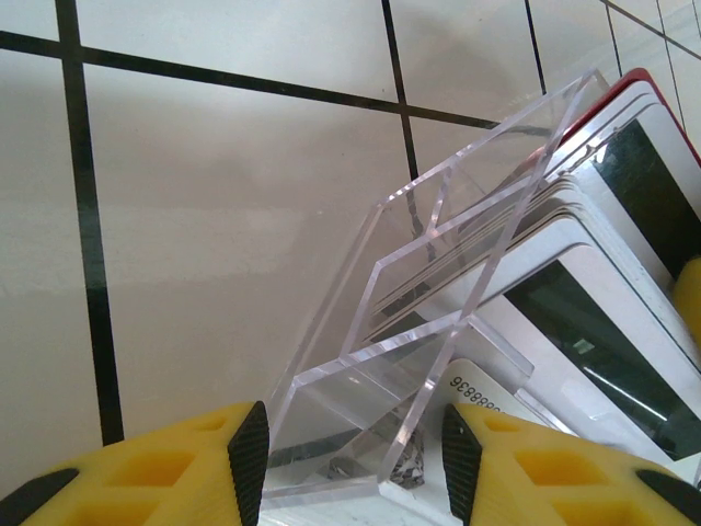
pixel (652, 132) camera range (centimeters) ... 9.6
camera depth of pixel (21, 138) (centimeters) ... 8.7
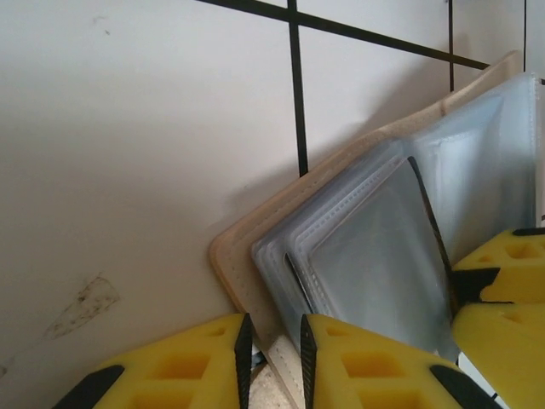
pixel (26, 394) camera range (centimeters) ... 6.6
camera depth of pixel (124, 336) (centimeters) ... 7.6
